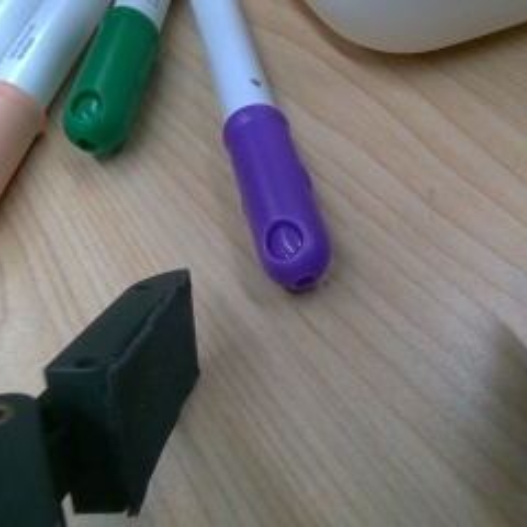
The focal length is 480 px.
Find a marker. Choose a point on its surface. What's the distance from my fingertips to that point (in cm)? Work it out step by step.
Where the fingertips would meet: pixel (362, 291), depth ~ 11.2 cm
Marker: pixel (273, 198), depth ~ 10.8 cm
Ahead = object depth - fingertip depth = 10.8 - 11.2 = -0.4 cm
Right of the fingertips ~ -2.0 cm
Down from the fingertips ~ -2.1 cm
Distance = sqrt(ahead**2 + right**2 + down**2) = sqrt((-0.4)**2 + (-2.0)**2 + (-2.1)**2) = 2.9 cm
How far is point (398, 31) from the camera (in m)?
0.137
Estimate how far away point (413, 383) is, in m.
0.102
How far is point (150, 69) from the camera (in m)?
0.142
